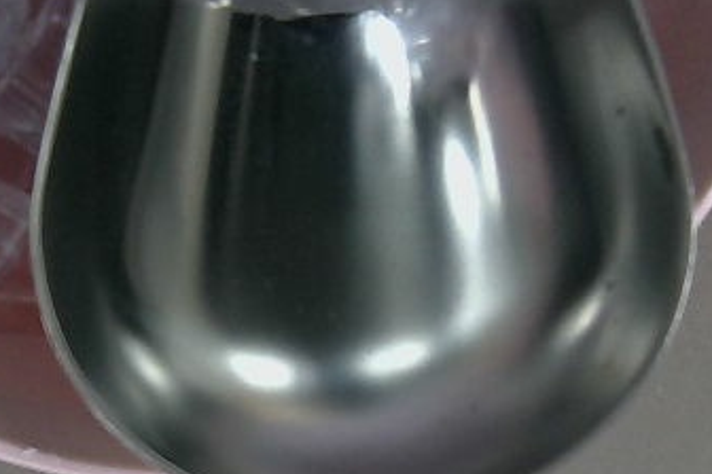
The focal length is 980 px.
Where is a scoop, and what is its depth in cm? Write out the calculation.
Position in the image: (365, 257)
Edge pixels: (66, 363), (649, 363)
Apparent size = 649 - 66 = 583 px
Actual size ≈ 7.9 cm
Depth = focal length · actual size / apparent size = 980 · 7.9 / 583 = 13.3 cm
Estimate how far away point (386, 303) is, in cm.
13.0
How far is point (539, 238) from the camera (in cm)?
13.6
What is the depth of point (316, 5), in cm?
14.1
